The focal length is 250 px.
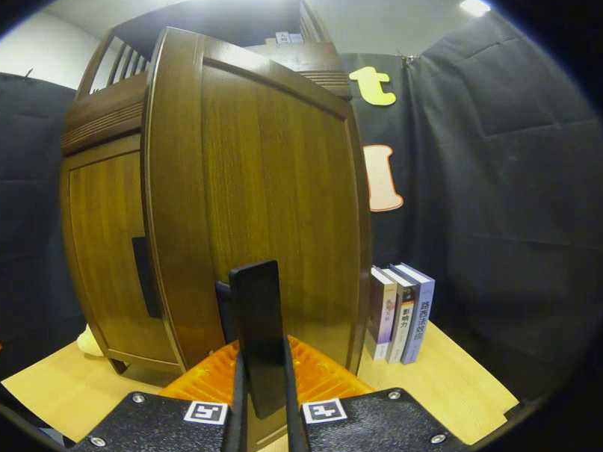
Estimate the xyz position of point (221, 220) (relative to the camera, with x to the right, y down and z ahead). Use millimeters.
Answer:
(-51, -5, 147)

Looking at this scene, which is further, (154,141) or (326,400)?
(154,141)

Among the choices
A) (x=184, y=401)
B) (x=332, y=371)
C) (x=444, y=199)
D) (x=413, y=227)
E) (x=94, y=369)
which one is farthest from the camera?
(x=413, y=227)

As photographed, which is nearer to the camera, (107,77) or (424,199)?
(107,77)

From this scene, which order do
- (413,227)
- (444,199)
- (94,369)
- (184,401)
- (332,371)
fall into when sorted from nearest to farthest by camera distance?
(184,401), (332,371), (94,369), (444,199), (413,227)

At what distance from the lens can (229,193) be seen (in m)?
0.153

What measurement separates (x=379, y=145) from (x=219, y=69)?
0.997 m

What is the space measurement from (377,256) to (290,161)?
0.932 metres

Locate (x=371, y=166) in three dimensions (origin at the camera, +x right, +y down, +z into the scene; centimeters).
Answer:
(31.7, -29.4, 100.7)

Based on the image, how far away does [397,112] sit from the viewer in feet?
3.214

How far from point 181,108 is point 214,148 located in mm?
38

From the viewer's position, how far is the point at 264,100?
17.8cm

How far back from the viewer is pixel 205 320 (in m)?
0.127

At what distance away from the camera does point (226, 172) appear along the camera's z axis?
151 millimetres

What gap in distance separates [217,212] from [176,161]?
45mm

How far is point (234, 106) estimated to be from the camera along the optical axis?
0.502 ft

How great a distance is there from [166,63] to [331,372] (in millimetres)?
211

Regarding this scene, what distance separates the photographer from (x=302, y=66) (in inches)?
11.72

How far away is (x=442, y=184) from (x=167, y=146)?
0.967 m

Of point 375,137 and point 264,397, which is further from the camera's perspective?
point 375,137

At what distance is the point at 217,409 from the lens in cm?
5.5

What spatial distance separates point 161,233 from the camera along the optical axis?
109mm

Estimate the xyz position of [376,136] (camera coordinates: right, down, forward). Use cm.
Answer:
(35.5, -46.1, 99.9)
